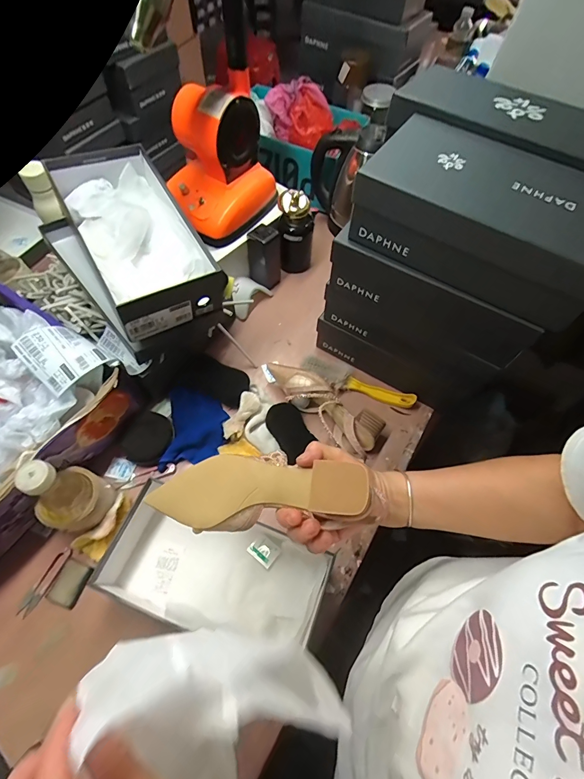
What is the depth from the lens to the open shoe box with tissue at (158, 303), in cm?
57.9
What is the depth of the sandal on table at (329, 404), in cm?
67.1
